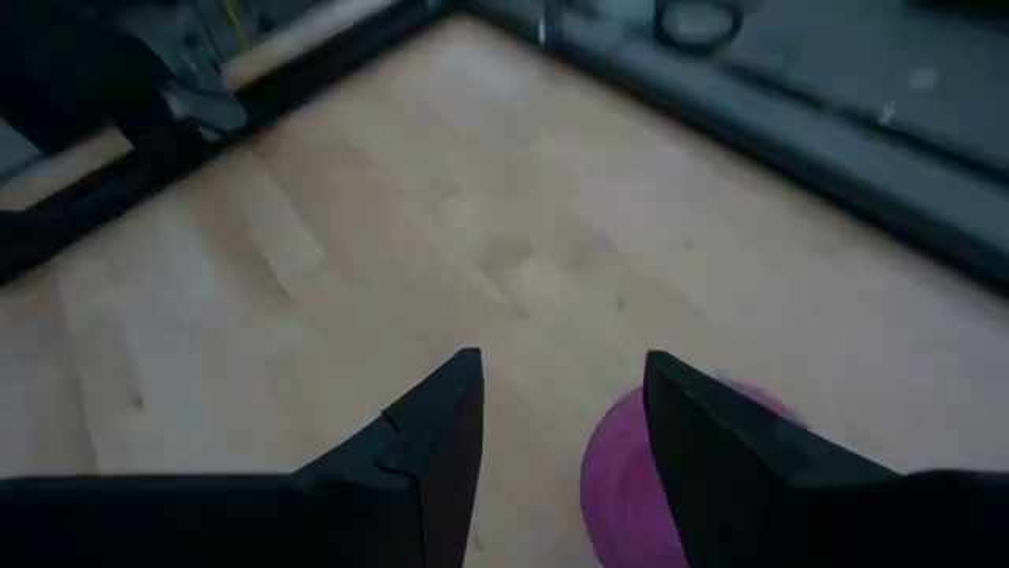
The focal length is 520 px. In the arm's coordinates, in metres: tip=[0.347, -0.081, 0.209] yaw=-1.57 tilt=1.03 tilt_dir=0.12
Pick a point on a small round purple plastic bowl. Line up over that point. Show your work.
Small round purple plastic bowl: pixel (625, 510)
Going straight down, the gripper lands at: (608, 560)
Error right in the image ~ 0.013 m
Error up in the image ~ 0.025 m
Image right, in the arm's axes = (cos(yaw), sin(yaw)) = (cos(-1.57), sin(-1.57)) = (0.001, -1.000)
Image up, in the arm's axes = (-sin(yaw), cos(yaw)) = (1.000, 0.001)
Move = error right * image right + error up * image up = 0.013 * (0.001, -1.000) + 0.025 * (1.000, 0.001) = (0.025, -0.013) m
New position = tip + move = (0.347, -0.081) + (0.025, -0.013) = (0.372, -0.094) m
Length of the move = sqrt(0.025**2 + (-0.013)**2) = 0.028 m
Lined up before the move (within 0.02 m)? 0.028 >= 0.02, so no
